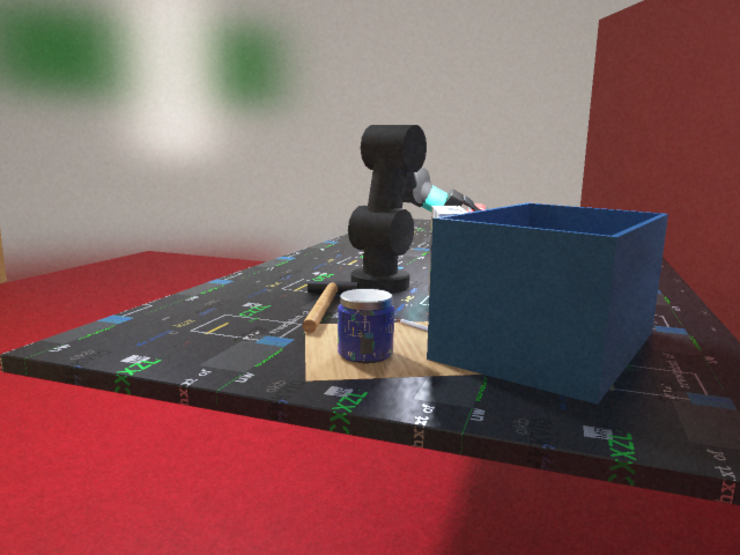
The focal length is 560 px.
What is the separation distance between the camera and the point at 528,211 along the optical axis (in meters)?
1.105

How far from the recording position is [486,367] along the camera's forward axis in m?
0.808

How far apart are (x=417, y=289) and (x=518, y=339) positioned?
549mm

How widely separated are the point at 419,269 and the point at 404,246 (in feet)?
0.829

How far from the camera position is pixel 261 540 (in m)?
1.824

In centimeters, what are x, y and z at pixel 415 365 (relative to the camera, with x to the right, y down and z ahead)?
(7.0, 13.3, 84.2)

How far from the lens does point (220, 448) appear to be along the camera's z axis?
2382 mm

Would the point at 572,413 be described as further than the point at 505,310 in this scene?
No

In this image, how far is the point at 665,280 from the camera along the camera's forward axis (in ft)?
4.772

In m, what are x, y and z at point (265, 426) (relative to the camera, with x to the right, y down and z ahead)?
(-0.470, 0.673, 2.571)

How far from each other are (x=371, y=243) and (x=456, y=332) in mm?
481

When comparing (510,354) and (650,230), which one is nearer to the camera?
(510,354)

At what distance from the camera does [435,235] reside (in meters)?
0.822

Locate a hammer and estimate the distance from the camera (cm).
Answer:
(324, 300), 110.9 cm

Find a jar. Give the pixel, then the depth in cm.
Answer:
(365, 325), 83.1 cm

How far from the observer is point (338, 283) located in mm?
1247

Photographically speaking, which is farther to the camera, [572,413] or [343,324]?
[343,324]

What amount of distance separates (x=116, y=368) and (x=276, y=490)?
4.673 ft

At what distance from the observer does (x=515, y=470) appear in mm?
2224
